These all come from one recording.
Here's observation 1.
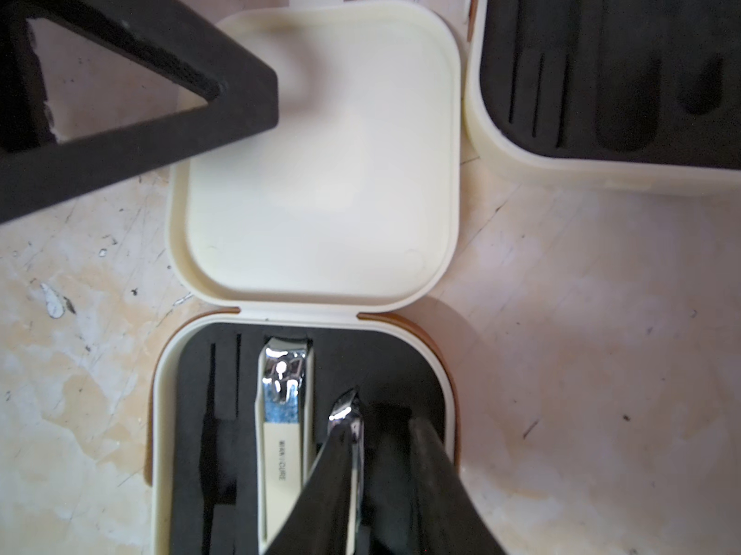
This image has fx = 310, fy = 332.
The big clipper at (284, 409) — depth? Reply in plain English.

About 108 mm from the camera.

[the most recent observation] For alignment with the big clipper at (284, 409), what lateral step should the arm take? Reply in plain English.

32 mm to the left to line up with the big clipper at (284, 409).

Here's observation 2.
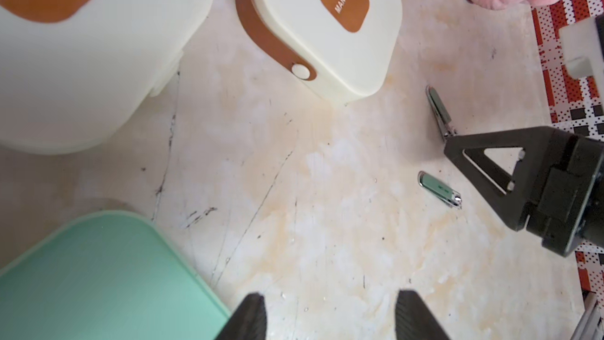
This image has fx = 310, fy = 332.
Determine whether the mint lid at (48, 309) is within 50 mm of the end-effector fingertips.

no

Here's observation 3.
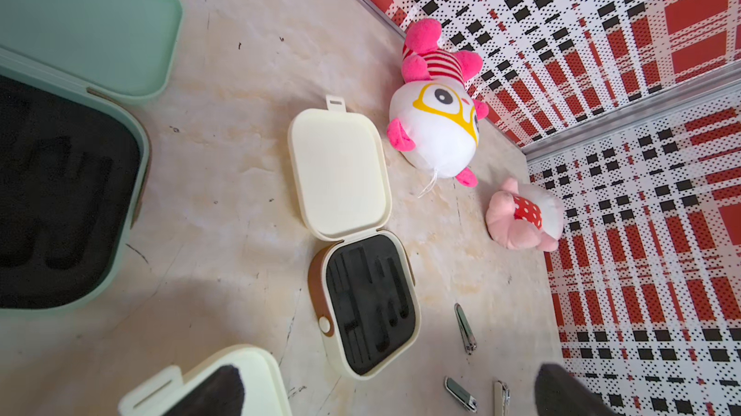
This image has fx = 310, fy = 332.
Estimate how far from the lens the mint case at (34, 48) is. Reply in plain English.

I'd estimate 159 mm.

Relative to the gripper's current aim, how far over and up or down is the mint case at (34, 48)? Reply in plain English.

It needs 180 mm to the left and 82 mm up.

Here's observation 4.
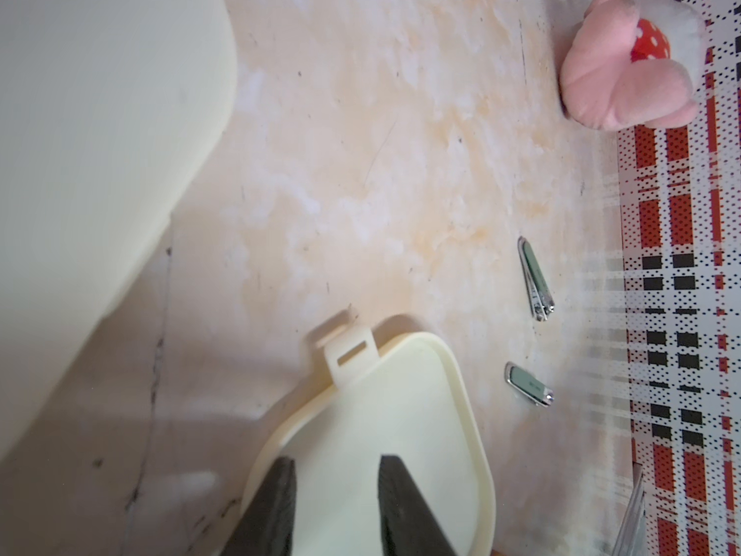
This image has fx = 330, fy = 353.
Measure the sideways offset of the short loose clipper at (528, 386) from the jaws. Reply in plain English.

Roughly 123 mm to the right.

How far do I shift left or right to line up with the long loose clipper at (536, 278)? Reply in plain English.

136 mm to the right, approximately.

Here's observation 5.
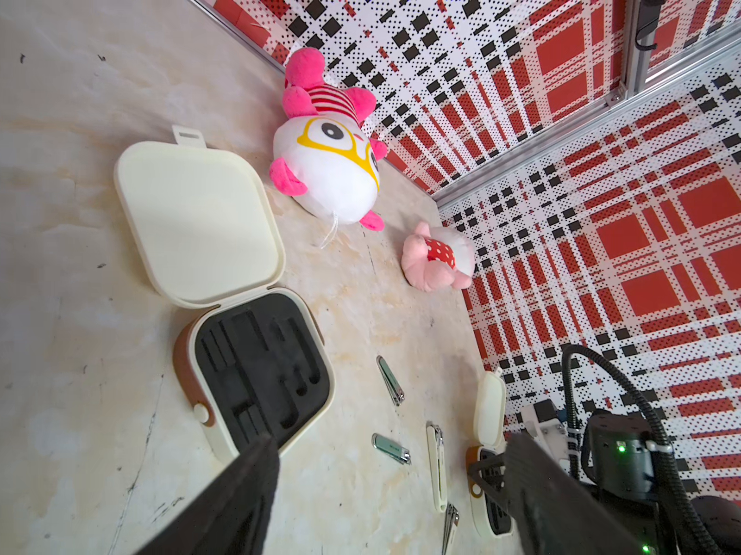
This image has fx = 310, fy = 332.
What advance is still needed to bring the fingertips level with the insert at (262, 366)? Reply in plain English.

114 mm more.

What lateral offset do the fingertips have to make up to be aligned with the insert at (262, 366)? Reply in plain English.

It's 94 mm to the left.

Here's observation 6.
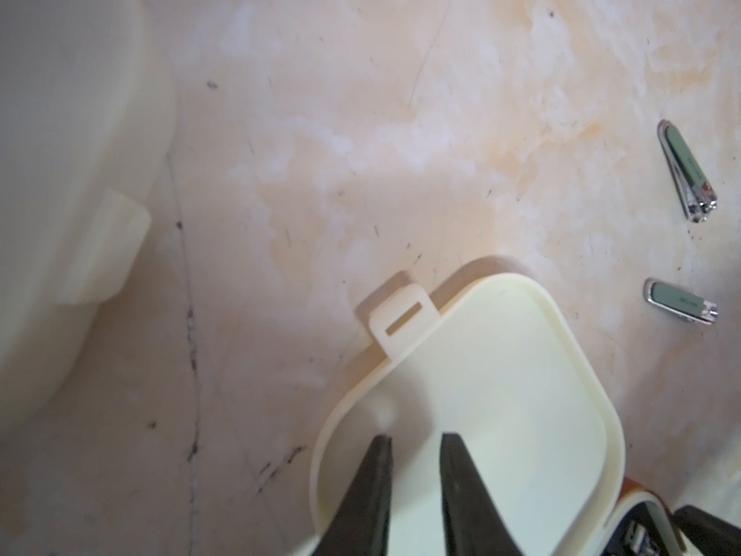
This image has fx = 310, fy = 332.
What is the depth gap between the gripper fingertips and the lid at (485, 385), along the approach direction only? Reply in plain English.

21 mm ahead.

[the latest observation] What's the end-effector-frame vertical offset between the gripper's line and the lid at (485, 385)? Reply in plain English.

It's 4 mm up.

